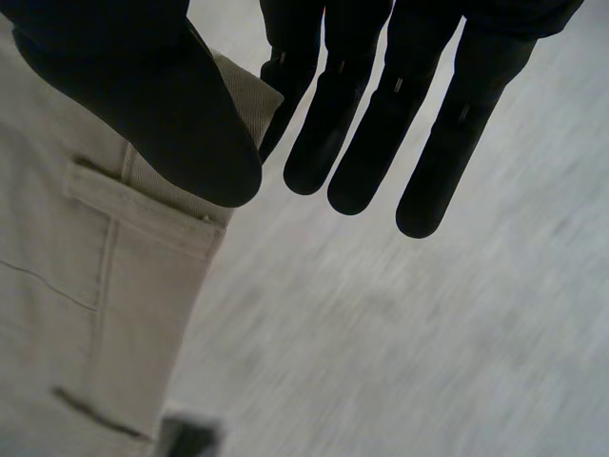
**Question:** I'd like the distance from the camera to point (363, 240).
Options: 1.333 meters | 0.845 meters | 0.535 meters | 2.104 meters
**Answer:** 0.535 meters

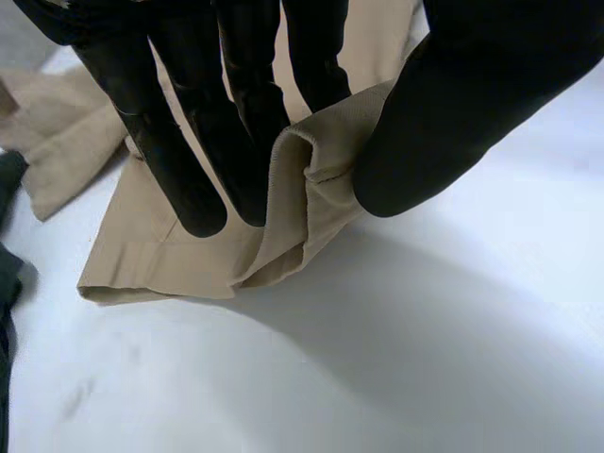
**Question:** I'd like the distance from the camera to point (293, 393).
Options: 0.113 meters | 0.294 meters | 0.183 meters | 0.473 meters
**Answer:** 0.183 meters

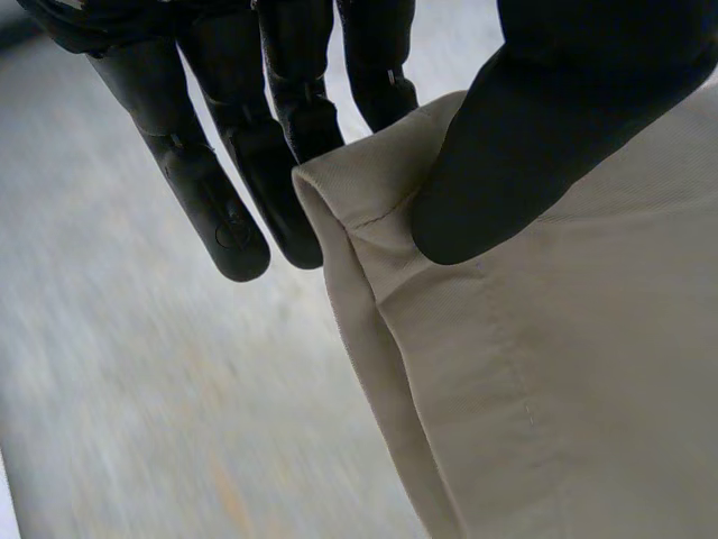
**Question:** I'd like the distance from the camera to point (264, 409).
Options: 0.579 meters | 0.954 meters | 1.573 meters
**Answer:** 0.579 meters

